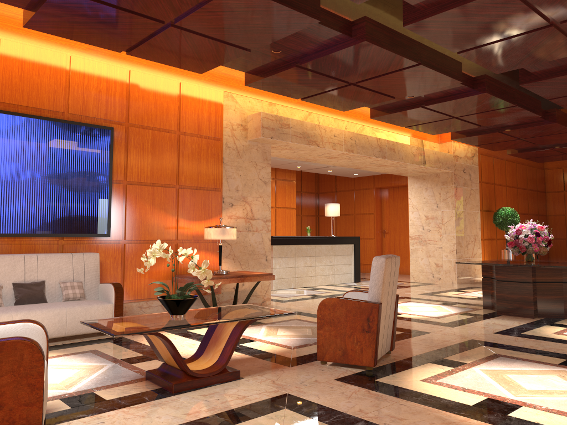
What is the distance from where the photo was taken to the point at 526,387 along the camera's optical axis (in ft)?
12.1

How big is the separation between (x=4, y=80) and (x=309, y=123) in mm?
4768

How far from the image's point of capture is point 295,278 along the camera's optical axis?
1089cm

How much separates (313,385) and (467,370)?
1398mm

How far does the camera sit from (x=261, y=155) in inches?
329

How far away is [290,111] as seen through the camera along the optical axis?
8900 mm

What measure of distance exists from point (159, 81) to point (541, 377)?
5869mm

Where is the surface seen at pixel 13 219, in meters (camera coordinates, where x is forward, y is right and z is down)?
(5.64, -3.10, 0.31)

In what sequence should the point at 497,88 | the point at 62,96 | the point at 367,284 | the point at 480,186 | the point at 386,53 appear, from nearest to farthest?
the point at 386,53, the point at 62,96, the point at 497,88, the point at 367,284, the point at 480,186

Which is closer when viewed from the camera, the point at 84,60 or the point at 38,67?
the point at 38,67

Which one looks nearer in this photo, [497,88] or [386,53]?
[386,53]

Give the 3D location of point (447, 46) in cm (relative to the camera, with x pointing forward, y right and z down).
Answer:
(555, 185, -166)

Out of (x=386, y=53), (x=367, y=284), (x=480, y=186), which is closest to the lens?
(x=386, y=53)

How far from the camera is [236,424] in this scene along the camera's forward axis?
2.97 m

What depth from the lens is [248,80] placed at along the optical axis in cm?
692

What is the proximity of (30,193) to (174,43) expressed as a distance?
2451 mm

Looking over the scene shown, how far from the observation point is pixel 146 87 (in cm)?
694

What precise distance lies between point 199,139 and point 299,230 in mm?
9471

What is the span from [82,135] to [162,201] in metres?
1.42

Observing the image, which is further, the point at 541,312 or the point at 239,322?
the point at 541,312

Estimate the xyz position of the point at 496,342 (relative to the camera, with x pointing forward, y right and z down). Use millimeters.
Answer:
(5285, 2299, 1610)

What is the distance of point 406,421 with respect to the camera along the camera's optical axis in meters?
3.00

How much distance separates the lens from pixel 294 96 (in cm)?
751
